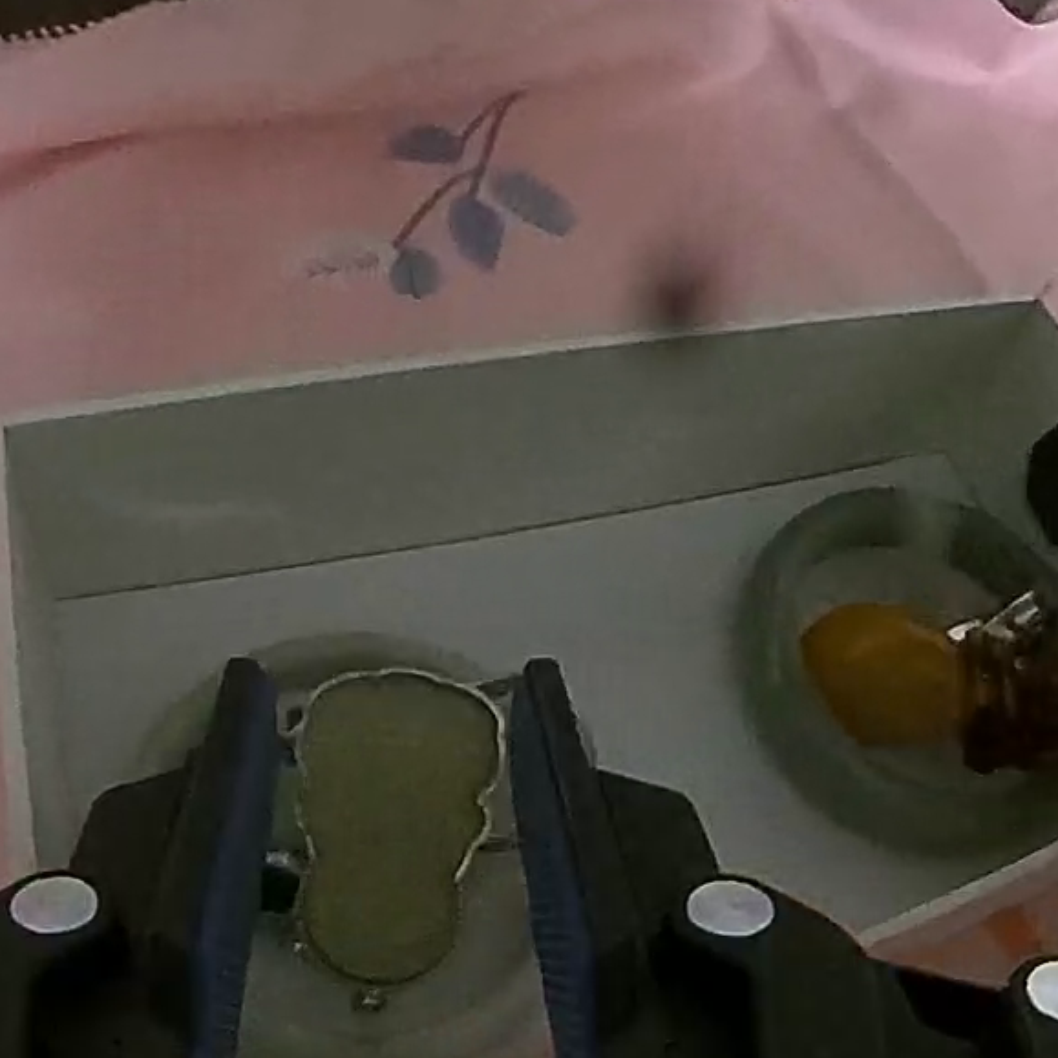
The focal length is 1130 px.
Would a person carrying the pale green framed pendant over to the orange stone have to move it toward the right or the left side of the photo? Right.
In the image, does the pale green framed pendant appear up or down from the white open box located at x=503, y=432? Down.
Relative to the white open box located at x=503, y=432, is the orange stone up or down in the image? Down.
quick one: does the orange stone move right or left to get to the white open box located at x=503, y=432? Left.
